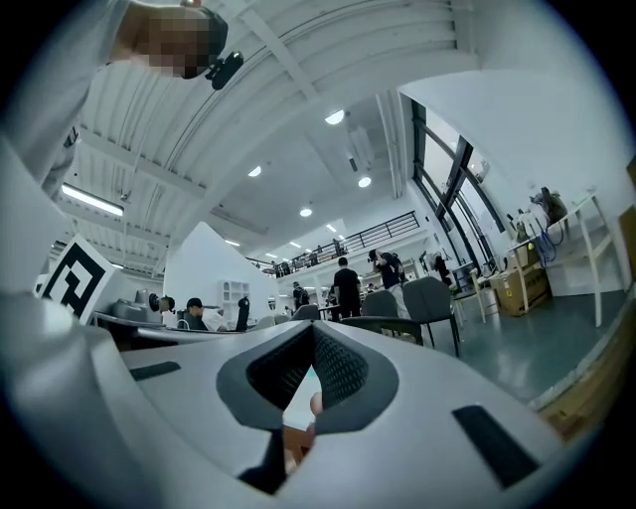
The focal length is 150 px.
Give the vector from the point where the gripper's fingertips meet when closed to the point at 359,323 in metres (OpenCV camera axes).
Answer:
(0.262, 0.370, 0.688)

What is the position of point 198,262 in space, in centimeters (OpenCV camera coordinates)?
(-279.7, 31.2, 308.3)

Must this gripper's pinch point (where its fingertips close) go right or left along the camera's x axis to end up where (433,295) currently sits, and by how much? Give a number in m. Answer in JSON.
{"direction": "right", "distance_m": 1.030}

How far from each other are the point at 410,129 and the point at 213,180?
196.58 inches

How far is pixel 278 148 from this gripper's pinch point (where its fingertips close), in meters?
1.752

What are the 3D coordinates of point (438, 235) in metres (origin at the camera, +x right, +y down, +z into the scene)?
(4.100, -0.492, 4.145)

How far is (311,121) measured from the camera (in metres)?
1.187

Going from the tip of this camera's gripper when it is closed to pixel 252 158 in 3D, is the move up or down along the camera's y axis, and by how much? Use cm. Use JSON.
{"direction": "up", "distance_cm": 105.2}

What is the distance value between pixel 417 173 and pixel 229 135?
19.366ft

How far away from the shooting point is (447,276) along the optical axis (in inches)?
149.28

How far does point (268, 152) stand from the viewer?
4.638 ft

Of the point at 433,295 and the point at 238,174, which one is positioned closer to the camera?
the point at 433,295

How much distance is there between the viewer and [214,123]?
1.123m

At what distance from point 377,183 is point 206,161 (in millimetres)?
6348

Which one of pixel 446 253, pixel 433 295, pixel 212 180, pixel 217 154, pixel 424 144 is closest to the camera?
pixel 433 295

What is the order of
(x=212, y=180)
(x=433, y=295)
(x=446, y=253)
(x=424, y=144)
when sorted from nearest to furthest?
(x=433, y=295) → (x=212, y=180) → (x=424, y=144) → (x=446, y=253)

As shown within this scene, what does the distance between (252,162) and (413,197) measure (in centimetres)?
589.9

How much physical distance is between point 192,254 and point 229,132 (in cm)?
294.9

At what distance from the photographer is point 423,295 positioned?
1.125m

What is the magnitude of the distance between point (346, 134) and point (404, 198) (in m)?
3.704

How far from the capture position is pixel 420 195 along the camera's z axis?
465.3 cm

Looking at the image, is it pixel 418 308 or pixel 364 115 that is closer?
pixel 418 308

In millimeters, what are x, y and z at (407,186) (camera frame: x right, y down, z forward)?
(3711, -2536, 5181)

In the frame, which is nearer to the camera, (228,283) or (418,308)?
(418,308)

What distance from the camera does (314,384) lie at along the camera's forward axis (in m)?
0.498

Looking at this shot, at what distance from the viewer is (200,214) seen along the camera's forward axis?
200.6cm

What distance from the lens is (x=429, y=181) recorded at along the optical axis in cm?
379.2
